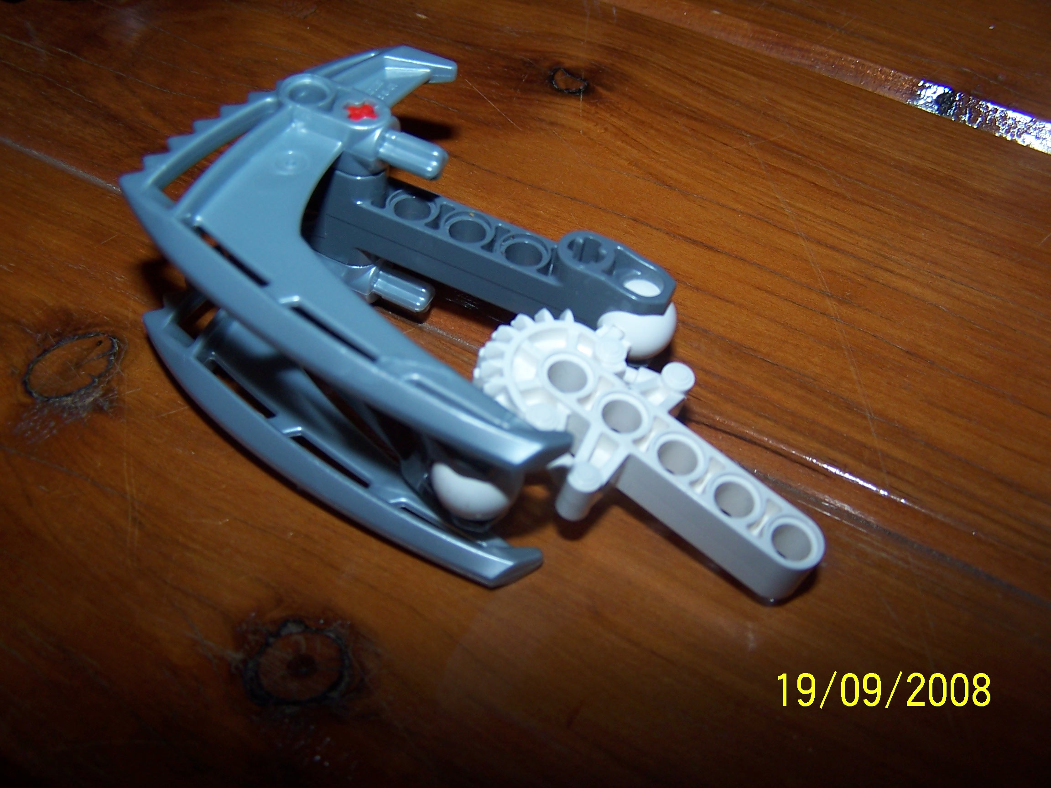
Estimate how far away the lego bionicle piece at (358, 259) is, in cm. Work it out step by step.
Edge pixels: (140, 167), (540, 563)
True size ~ 7.1 cm
Apparent size = sqrt((540 - 140)**2 + (563 - 167)**2) = 563 px
Focal length ~ 1150 px
Distance = focal length * true size / apparent size = 1150 * 7.1 / 563 = 14.5 cm
